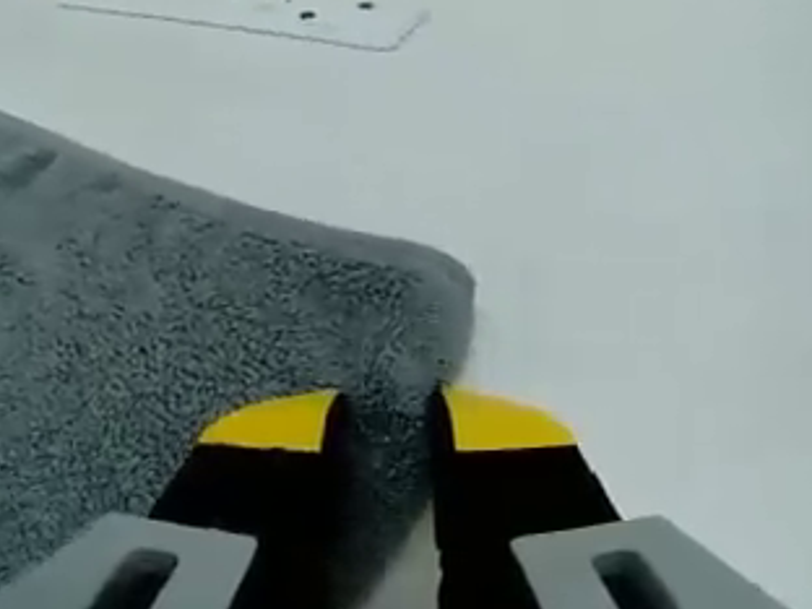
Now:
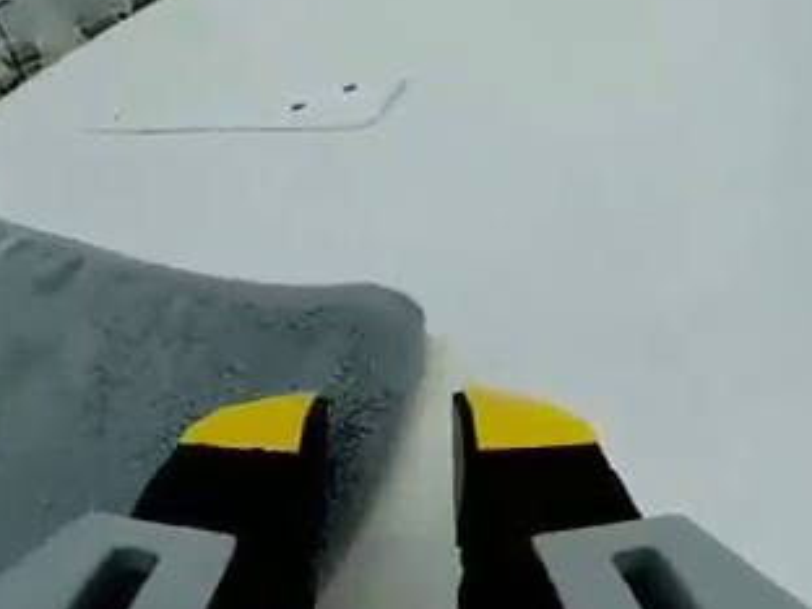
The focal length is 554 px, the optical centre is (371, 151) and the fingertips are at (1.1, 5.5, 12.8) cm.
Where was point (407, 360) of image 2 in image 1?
[448, 330]
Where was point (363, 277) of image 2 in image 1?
[390, 228]
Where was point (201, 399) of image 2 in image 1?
[202, 352]
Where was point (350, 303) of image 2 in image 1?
[376, 255]
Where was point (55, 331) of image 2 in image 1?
[18, 238]
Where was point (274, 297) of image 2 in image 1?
[287, 234]
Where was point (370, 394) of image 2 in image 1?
[401, 364]
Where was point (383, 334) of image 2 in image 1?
[418, 298]
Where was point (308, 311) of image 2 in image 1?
[327, 257]
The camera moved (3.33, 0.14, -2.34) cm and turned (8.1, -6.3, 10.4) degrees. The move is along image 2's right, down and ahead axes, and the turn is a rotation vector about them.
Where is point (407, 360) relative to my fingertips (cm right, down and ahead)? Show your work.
Same point in image 1: (448, 330)
Lens distortion: small
Corrected for the turn = (448, 330) rotated by (-8.1, 6.3, -10.4) degrees = (559, 402)
Shift in x = 559 - 407 = 152 px
Pixels from centre = 559 - 371 = 188 px
Depth = (focal length × move right - pixels from centre × move ahead) / shift = (554 × 3.33 - 188 × (-2.34)) / 152 = (1844.82 - (-439.92)) / 152 = 2284.74 / 152 = 15.0 cm
Right of the camera ≈ 1.0 cm
Down from the camera ≈ 6.0 cm
Offset = (right, down, depth) - fingertips = (1.0, 6.0, 15.0) - (1.1, 5.5, 12.8) = (-0.1, 0.5, 2.2) cm
Between the fingers? no
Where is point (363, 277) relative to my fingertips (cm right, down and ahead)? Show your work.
Same point in image 1: (390, 228)
Lens distortion: small
Corrected for the turn = (390, 228) rotated by (-8.1, 6.3, -10.4) degrees = (474, 300)
Shift in x = 474 - 363 = 111 px
Pixels from centre = 474 - 371 = 103 px
Depth = (focal length × move right - pixels from centre × move ahead) / shift = (554 × 3.33 - 103 × (-2.34)) / 111 = (1844.82 - (-241.02)) / 111 = 2085.84 / 111 = 18.8 cm
Right of the camera = (x - centre x) × depth / focal length = (363 - 371) × 18.8 / 554 = -0.3 cm
Down from the camera = (y - centre y) × depth / focal length = (277 - 151) × 18.8 / 554 = 4.3 cm
Offset = (right, down, depth) - fingertips = (-0.3, 4.3, 18.8) - (1.1, 5.5, 12.8) = (-1.4, -1.2, 6.0) cm
Between the fingers? no
